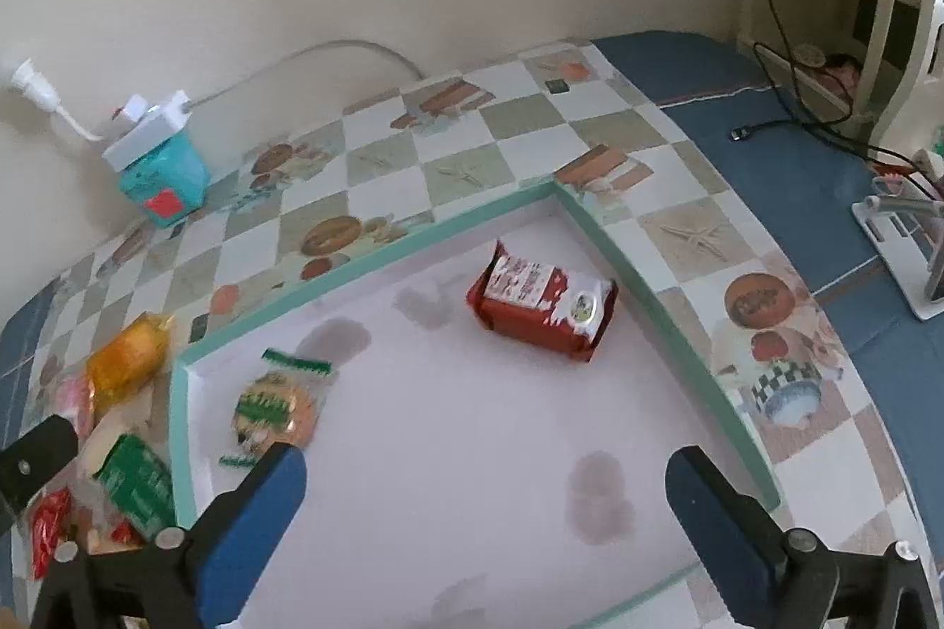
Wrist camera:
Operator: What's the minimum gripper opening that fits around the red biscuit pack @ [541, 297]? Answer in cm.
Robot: 4 centimeters
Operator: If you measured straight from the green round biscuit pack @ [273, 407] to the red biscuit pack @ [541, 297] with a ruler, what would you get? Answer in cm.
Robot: 16 centimeters
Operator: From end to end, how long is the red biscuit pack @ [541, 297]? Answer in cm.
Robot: 7 centimeters
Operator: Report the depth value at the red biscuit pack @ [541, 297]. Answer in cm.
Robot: 22 centimeters
